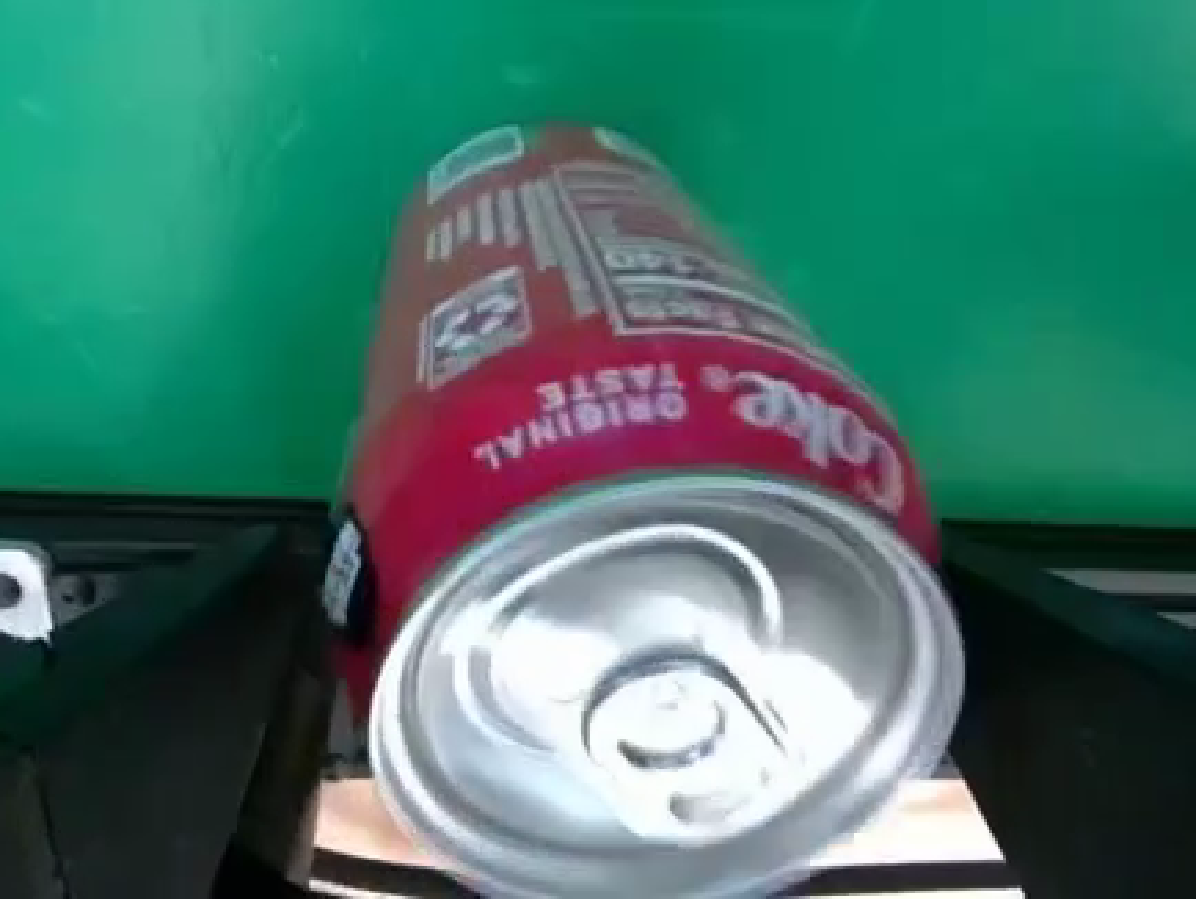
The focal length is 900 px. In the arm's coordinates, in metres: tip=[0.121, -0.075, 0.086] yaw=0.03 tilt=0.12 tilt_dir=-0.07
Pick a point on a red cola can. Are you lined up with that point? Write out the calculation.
Red cola can: pixel (640, 610)
Where the gripper would land: (592, 567)
Offset right in the picture ≈ -0.004 m
Offset up in the picture ≈ 0.015 m (measured parallel to the ground, though from here the point appears below the landing spot)
Picture right, in the arm's axes = (cos(yaw), sin(yaw)) = (cos(0.03), sin(0.03)) = (1.000, 0.030)
Picture up, in the arm's axes = (-sin(yaw), cos(yaw)) = (-0.030, 1.000)
Move = offset right × picture right + offset up × picture up = -0.004 × (1.000, 0.030) + 0.015 × (-0.030, 1.000) = (-0.004, 0.015) m
Goal = tip + move = (0.121, -0.075) + (-0.004, 0.015) = (0.117, -0.060) m
Distance to move = √((-0.004)² + 0.015²) = 0.016 m
Lined up (within 0.02 m)? 0.016 < 0.02, so yes
